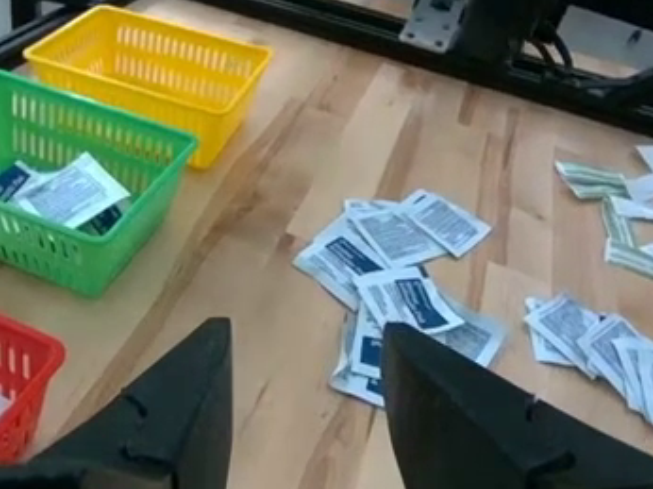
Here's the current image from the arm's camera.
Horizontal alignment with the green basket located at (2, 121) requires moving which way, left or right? Hmm, left.
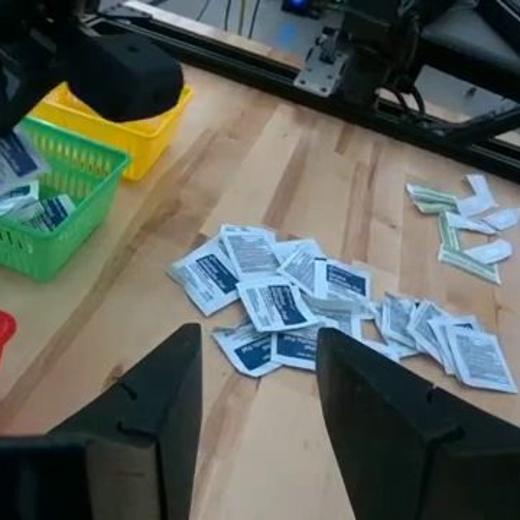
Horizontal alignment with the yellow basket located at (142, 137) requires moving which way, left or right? Hmm, left.
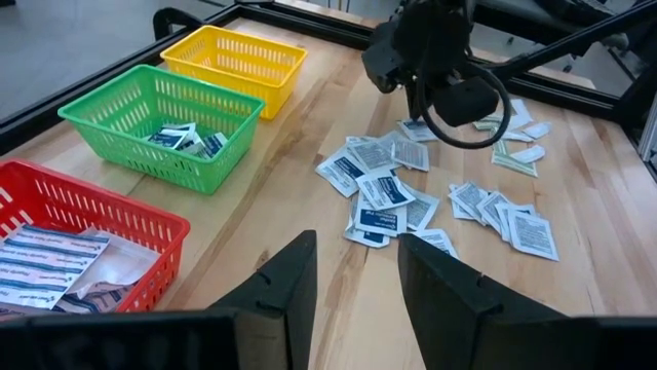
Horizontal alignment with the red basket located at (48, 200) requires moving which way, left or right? Hmm, left.
